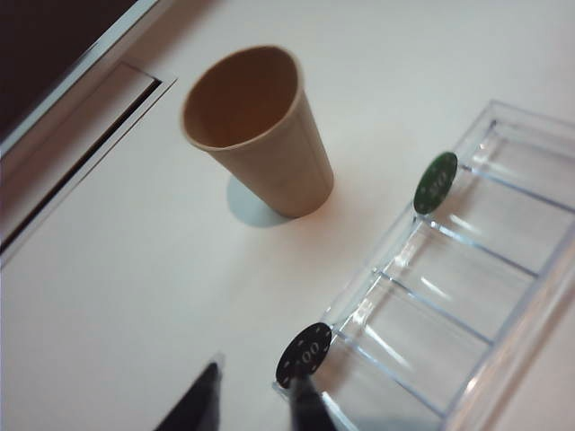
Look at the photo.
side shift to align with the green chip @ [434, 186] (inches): 3.4 right
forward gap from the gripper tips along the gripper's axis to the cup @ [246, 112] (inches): 7.5
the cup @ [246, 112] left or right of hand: left
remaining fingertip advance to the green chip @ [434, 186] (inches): 5.7
